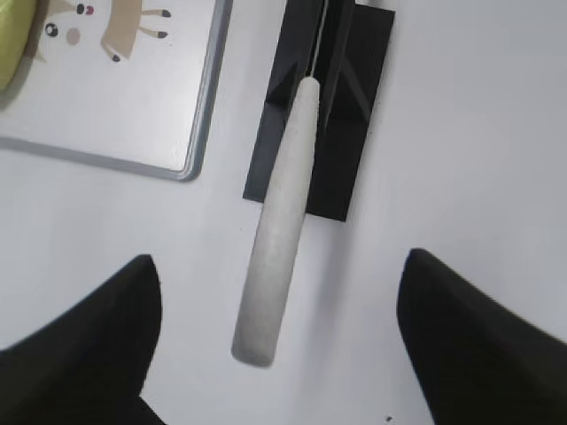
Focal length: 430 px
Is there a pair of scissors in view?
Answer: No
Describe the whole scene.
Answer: A long, pale handle sticks out of a black holder on a white surface. To the upper left is a flat white item with a grey rim and a printed design, with part of a yellow-green object at the edge of the picture. Two dark gripper fingers reach in from the lower corners.
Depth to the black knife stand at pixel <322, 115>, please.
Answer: 200 millimeters
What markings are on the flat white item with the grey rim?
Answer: Tan shapes and small dark spots
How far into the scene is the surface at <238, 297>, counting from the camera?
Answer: 328 millimeters
